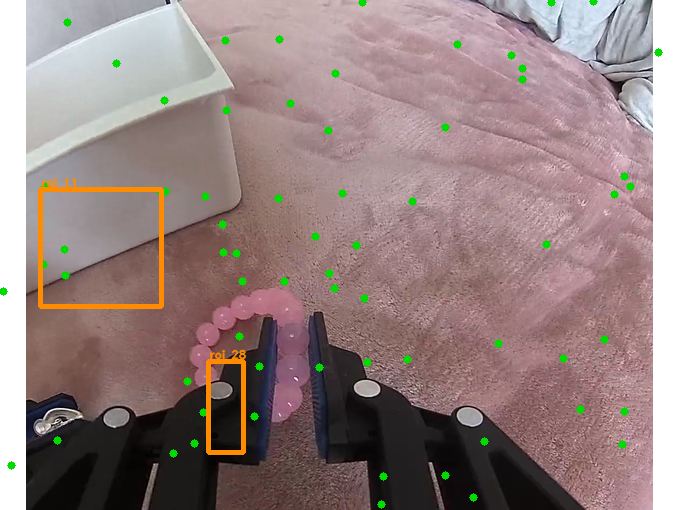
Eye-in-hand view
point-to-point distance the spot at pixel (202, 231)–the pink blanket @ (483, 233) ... 7 inches
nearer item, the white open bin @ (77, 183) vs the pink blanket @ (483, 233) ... the white open bin
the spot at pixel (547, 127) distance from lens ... 11 inches
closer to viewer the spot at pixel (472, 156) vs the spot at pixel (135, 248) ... the spot at pixel (135, 248)
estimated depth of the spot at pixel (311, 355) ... 4 inches
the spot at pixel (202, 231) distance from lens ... 8 inches
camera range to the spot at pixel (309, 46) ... 13 inches
